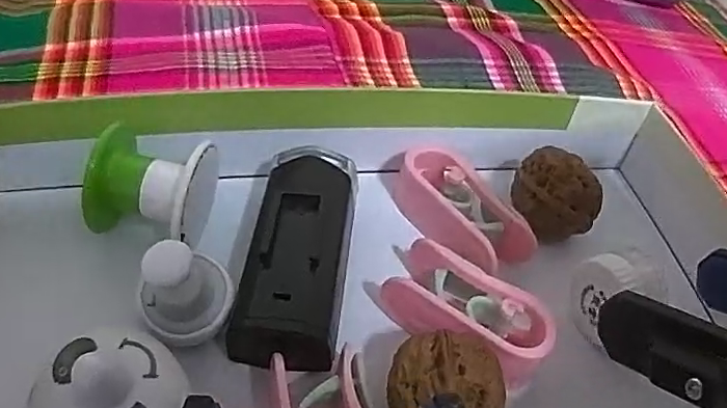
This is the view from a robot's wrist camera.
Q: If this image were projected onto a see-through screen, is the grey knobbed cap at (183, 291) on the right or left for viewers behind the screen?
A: Right.
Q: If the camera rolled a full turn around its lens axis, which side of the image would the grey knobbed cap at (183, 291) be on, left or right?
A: Left.
